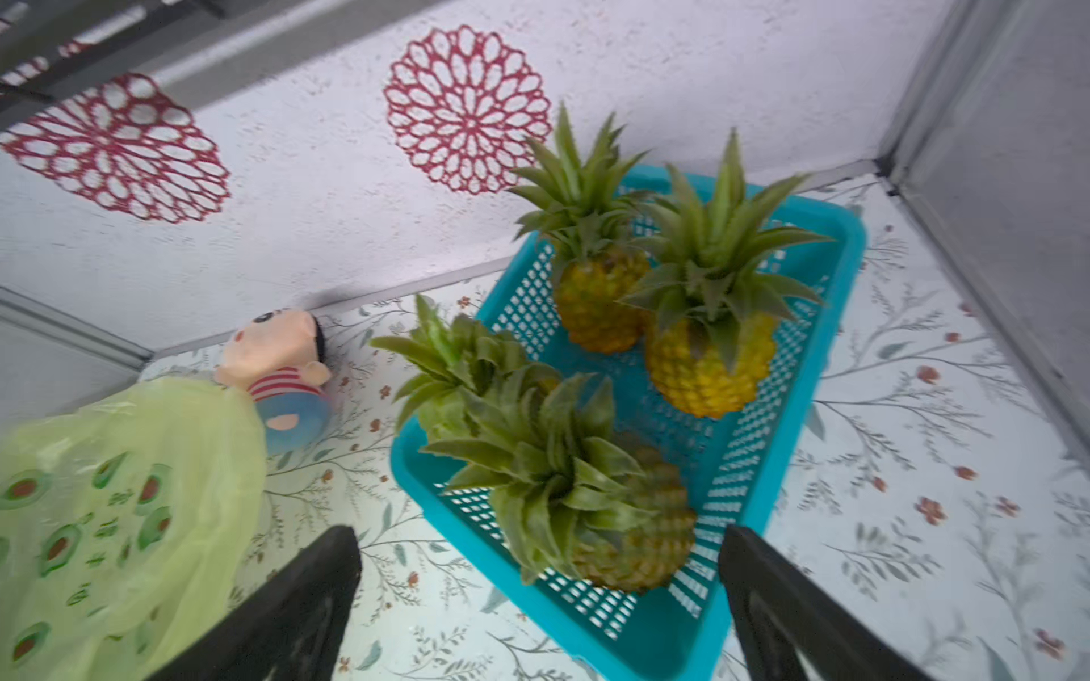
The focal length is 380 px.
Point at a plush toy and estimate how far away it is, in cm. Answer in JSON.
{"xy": [274, 353], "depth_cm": 45.8}
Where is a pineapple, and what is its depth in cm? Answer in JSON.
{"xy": [740, 303], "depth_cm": 21.8}
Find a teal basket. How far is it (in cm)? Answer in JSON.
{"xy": [656, 634], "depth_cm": 23.8}
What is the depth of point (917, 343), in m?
0.335
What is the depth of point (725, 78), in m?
0.388
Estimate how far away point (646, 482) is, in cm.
24.1
